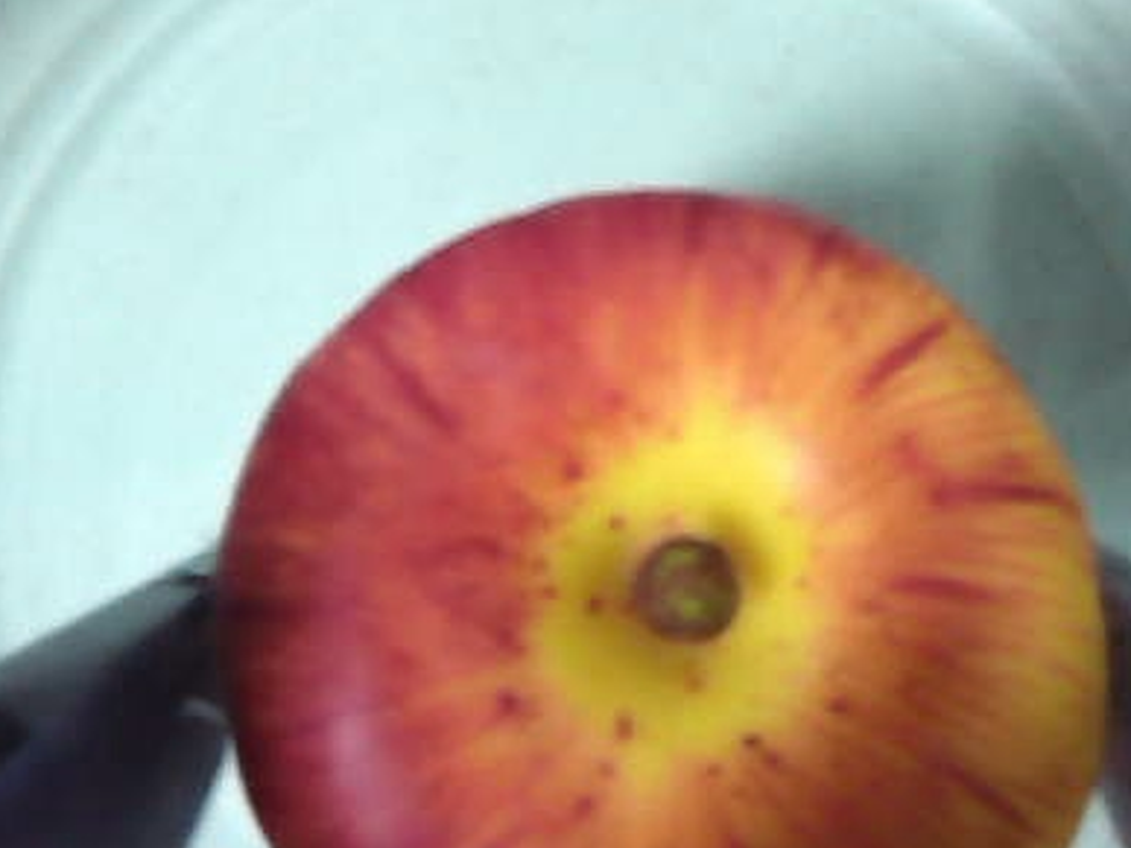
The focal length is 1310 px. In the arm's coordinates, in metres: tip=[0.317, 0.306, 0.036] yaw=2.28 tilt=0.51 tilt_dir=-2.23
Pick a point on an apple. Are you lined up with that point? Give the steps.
Apple: at (659, 574)
Spot straight below the gripper: (659, 569)
Gap right in the image ≈ 0.004 m
Gap up in the image ≈ 0.003 m
Image right, in the arm's axes = (cos(yaw), sin(yaw)) = (cos(2.28), sin(2.28)) = (-0.651, 0.759)
Image up, in the arm's axes = (-sin(yaw), cos(yaw)) = (-0.759, -0.651)
Move = gap right × image right + gap up × image up = 0.004 × (-0.651, 0.759) + 0.003 × (-0.759, -0.651) = (-0.005, 0.001) m
Target = tip + move = (0.317, 0.306) + (-0.005, 0.001) = (0.312, 0.307) m
Distance to move = √((-0.005)² + 0.001²) = 0.005 m
Lined up (within 0.02 m)? 0.005 < 0.02, so yes
